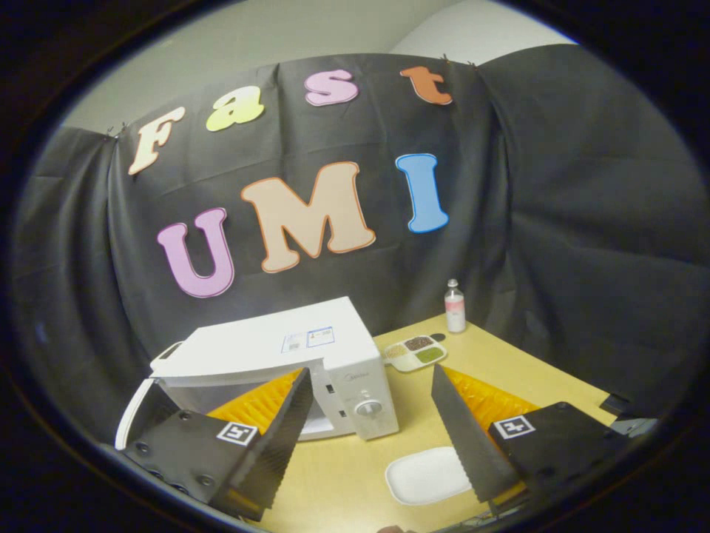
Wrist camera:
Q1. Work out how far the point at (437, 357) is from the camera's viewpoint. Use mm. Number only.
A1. 567

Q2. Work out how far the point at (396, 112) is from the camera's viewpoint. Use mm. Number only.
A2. 659

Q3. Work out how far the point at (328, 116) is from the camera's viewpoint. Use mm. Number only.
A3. 631

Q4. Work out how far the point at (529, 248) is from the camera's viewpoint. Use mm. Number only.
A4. 738

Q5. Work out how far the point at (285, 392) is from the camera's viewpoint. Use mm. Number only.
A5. 105

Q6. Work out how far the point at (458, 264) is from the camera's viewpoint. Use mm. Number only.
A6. 802

